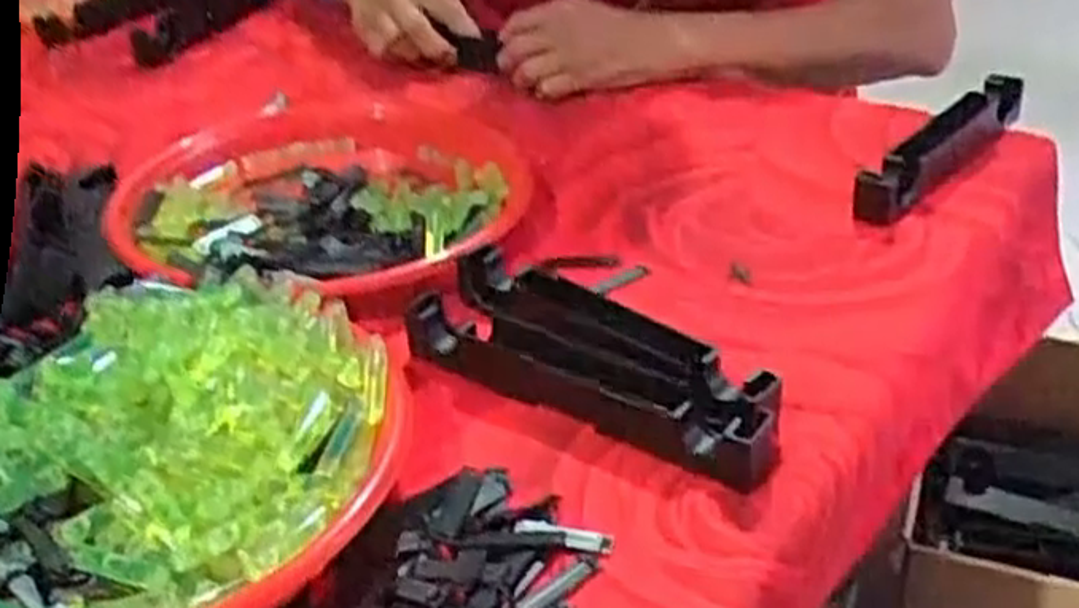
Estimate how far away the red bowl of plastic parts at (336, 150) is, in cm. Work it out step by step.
Edge pixels: (110, 200), (530, 200)
True size ≈ 24.7 cm
Size in the image = 530 - 110 = 420 px
Focal length ≈ 1150 px
Distance from the camera = focal length · true size / size in the image = 1150 · 24.7 / 420 = 67.6 cm
